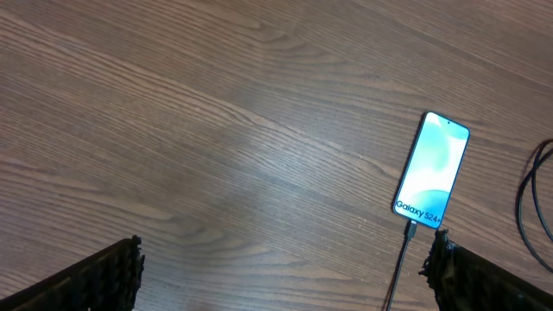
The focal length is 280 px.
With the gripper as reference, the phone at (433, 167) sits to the right.
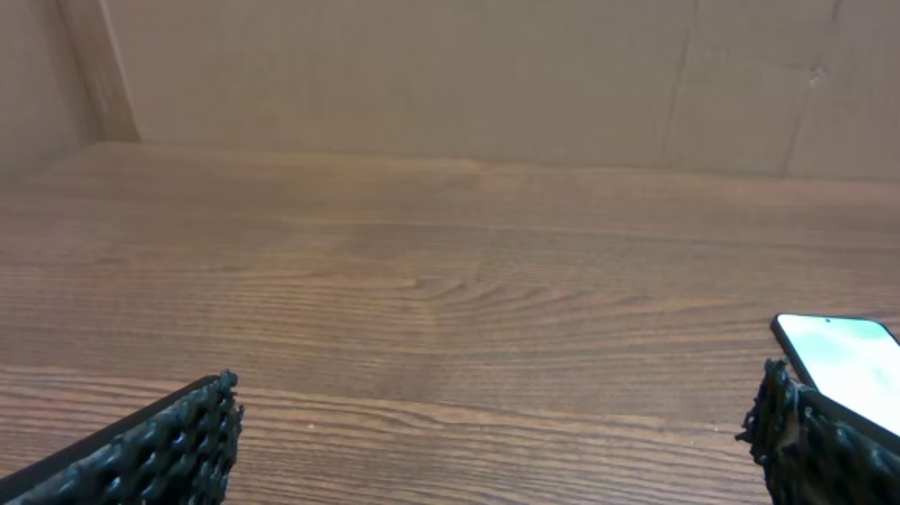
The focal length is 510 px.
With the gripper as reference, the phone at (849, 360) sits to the right.
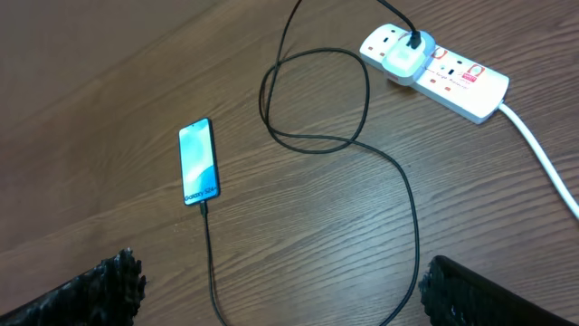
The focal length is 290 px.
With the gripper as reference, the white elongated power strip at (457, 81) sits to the right.
